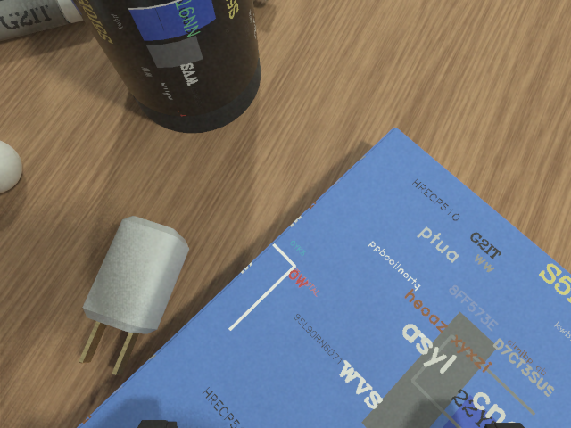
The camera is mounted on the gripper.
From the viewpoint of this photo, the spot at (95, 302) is 0.14 m away.
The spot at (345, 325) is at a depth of 0.14 m.
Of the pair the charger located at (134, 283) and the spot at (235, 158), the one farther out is the spot at (235, 158).
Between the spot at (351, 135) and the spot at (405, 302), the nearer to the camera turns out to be the spot at (405, 302).
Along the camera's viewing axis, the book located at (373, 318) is 0.14 m out.
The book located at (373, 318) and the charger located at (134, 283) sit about 0.08 m from each other.
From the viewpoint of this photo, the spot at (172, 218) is 0.18 m away.
